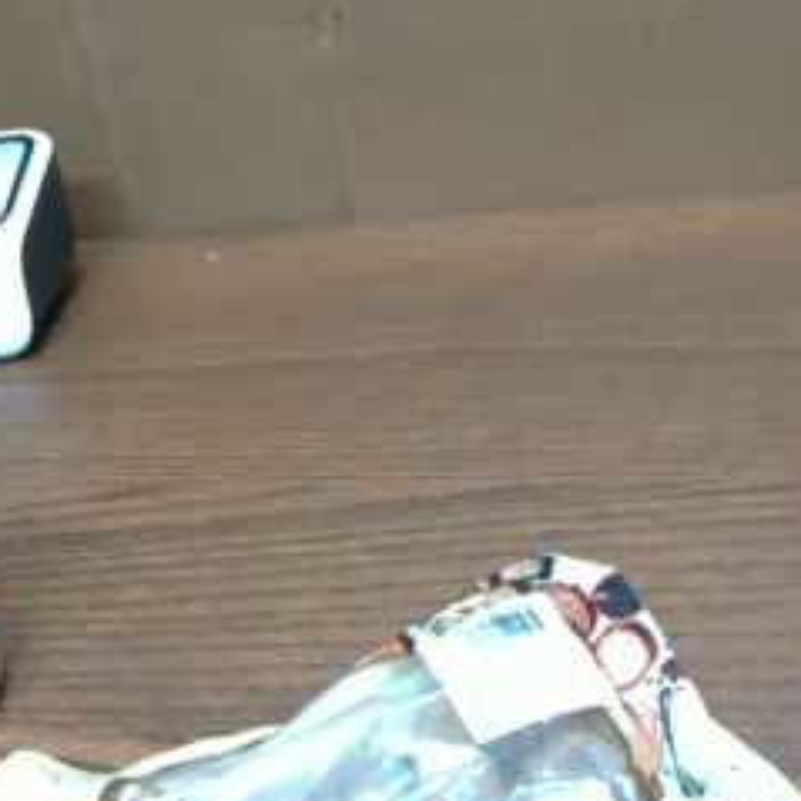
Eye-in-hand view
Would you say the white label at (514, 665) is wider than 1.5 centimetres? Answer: yep
